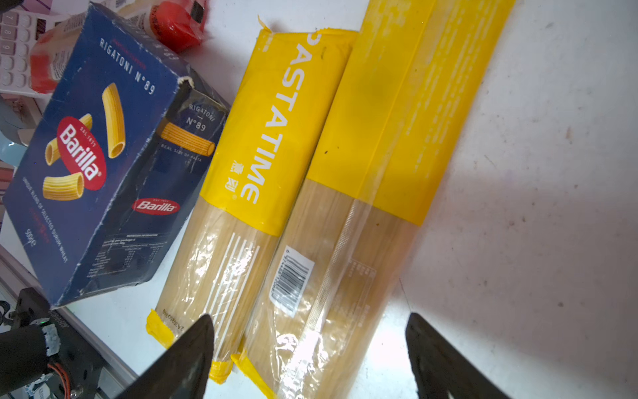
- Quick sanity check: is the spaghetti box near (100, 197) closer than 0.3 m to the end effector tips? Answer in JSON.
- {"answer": true}
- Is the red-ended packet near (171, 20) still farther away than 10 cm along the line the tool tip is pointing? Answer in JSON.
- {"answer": true}
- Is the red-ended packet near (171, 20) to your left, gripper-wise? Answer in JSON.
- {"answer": true}
